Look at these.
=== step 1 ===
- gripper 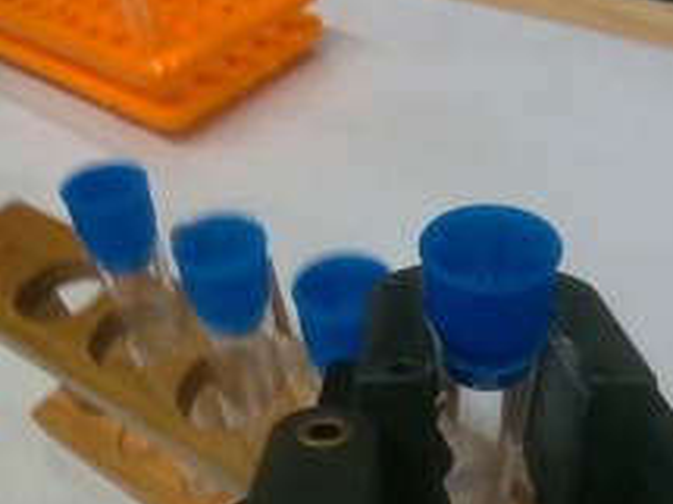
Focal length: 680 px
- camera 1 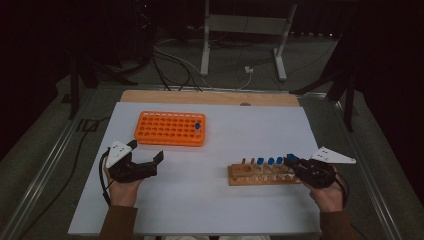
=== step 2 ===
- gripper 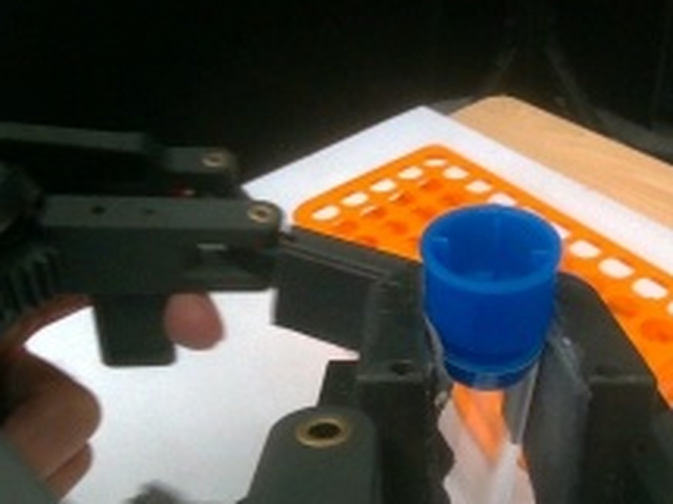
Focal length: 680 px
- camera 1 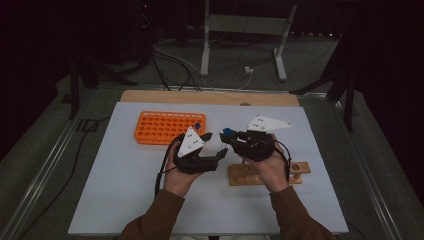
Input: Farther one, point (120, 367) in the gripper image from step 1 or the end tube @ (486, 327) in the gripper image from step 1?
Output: Point (120, 367) in the gripper image from step 1
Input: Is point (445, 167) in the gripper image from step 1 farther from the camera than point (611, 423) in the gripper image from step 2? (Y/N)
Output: Y
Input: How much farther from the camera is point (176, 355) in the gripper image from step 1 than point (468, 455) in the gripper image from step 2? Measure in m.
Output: 0.069 metres
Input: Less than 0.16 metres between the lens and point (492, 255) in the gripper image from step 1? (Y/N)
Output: Y
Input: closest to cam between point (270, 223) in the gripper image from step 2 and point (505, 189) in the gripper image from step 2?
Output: Point (270, 223) in the gripper image from step 2
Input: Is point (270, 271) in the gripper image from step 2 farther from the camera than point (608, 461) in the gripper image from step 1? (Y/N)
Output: Y
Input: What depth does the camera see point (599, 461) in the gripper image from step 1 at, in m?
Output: 0.073 metres
